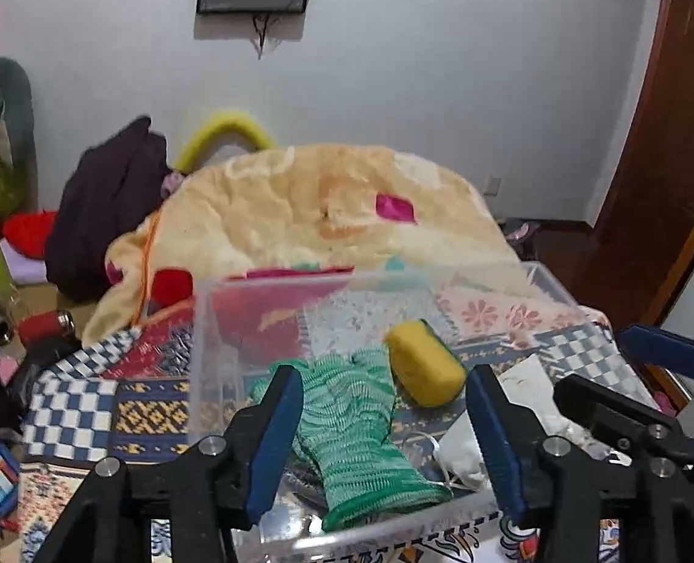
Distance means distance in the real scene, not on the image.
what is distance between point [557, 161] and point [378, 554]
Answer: Estimated: 216 cm.
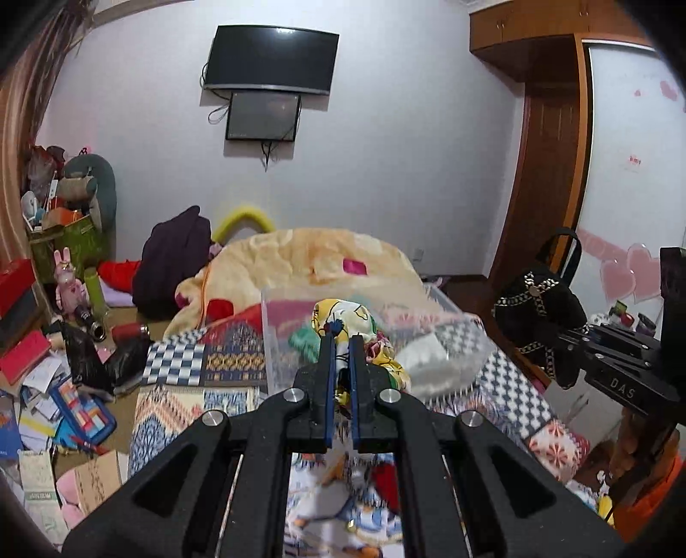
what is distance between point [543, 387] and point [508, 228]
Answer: Estimated: 152 cm.
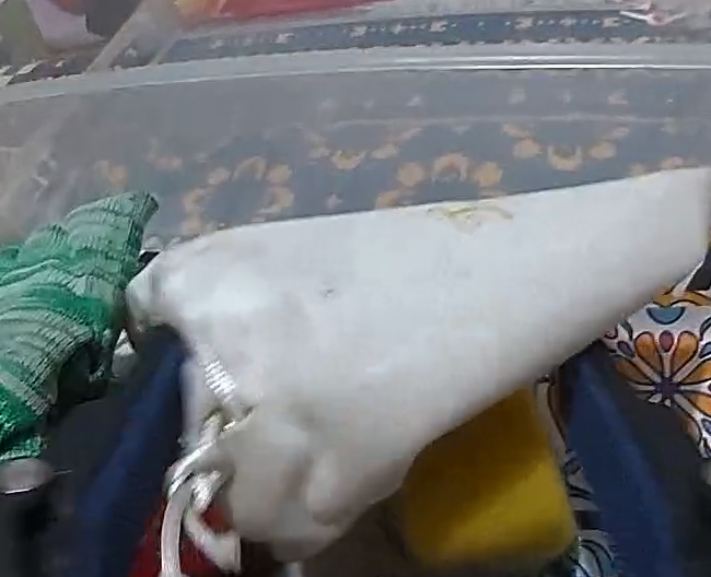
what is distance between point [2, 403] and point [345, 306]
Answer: Estimated: 7 cm.
